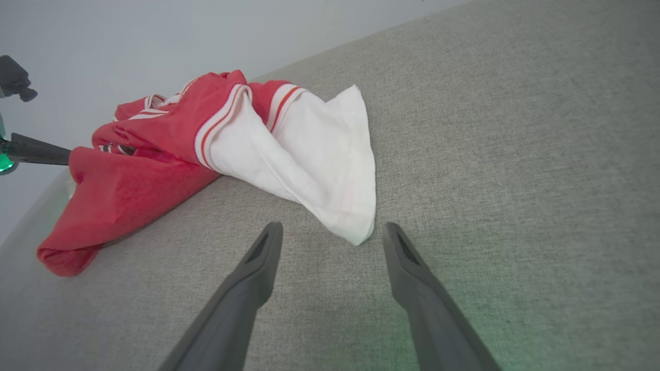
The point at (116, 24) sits 47 centimetres from the camera.
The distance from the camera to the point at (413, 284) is 8 centimetres.
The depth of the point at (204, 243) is 17 centimetres.
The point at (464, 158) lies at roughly 14 centimetres from the camera.
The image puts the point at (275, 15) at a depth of 45 centimetres.
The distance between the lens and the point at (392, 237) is 9 centimetres.
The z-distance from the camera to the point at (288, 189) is 14 centimetres.
